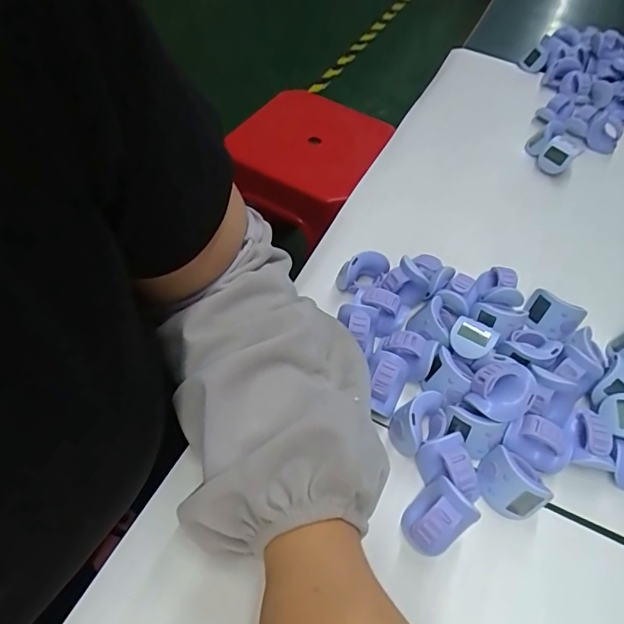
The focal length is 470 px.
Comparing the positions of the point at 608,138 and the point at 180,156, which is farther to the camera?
the point at 608,138

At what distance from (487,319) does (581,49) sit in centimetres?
47.8

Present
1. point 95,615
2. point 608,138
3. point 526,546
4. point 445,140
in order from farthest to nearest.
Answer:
point 445,140 > point 608,138 > point 526,546 > point 95,615

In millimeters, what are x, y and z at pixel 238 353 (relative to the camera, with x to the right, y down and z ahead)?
(-40, 22, 257)

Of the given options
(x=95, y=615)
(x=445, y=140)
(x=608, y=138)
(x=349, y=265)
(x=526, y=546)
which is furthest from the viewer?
(x=445, y=140)

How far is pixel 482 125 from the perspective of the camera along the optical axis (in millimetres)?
746

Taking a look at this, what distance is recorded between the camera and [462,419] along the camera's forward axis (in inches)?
11.68

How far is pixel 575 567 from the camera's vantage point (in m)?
0.283

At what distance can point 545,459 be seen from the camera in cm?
29.9

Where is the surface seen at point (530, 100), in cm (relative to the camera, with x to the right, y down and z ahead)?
(29.8, -28.8, 64.7)

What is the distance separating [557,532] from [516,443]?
2.24 inches

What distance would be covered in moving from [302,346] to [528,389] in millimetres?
144

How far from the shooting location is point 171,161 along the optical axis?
10.37 inches

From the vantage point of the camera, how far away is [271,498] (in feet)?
0.692

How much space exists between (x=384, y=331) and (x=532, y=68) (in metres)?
0.481

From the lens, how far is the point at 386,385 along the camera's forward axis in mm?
305

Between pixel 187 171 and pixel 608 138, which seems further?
pixel 608 138

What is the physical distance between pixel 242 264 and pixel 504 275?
204 mm

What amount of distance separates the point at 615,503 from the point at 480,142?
0.624 metres

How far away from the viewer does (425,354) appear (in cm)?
32.3

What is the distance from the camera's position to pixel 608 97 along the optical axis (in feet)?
1.770

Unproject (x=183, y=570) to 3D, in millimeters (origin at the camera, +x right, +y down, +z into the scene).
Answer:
(-68, 138, 252)
